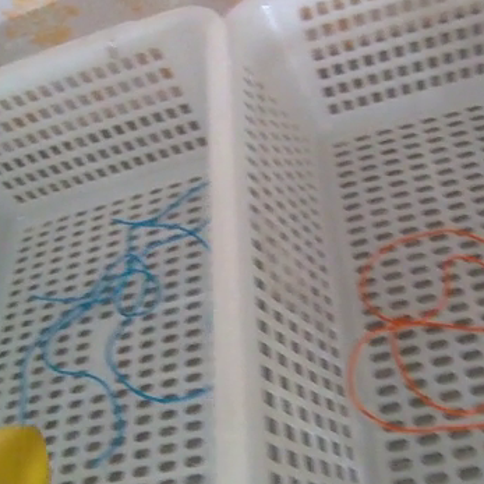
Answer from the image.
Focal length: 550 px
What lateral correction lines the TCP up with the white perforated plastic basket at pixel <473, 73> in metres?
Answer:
0.107 meters right.
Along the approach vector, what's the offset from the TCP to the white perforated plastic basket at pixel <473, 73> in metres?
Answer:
0.325 meters.
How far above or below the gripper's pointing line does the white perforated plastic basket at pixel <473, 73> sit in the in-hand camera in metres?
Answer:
0.017 meters up.
